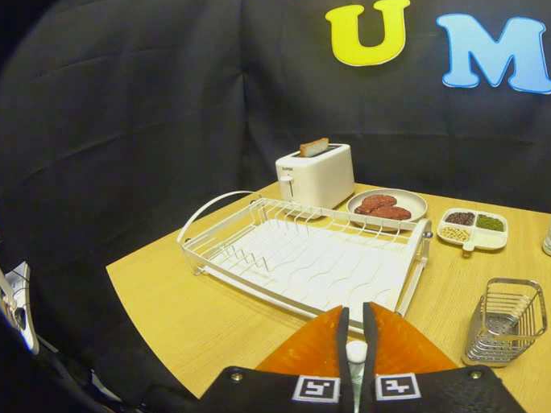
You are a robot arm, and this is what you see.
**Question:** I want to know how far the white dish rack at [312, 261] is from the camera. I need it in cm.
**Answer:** 47.2 centimeters

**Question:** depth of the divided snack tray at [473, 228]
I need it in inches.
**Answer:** 17.0 inches

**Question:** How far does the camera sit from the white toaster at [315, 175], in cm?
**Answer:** 60.2 centimeters

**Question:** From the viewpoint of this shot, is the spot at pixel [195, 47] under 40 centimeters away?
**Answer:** No

